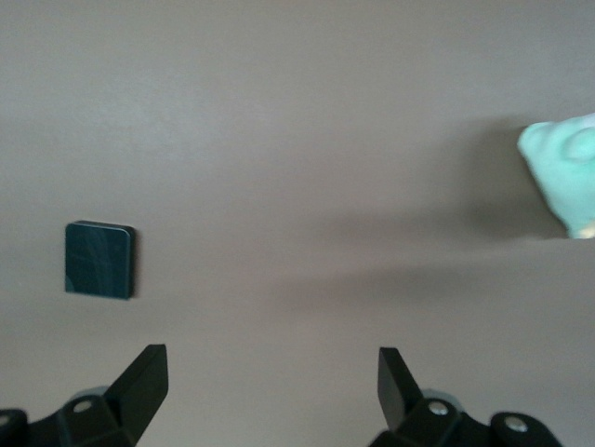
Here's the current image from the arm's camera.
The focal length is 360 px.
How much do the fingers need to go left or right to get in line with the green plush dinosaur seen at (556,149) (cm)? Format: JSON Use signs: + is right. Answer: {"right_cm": 24.9}
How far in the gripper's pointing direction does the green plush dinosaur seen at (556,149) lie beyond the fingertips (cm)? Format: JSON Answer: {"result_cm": 17.6}
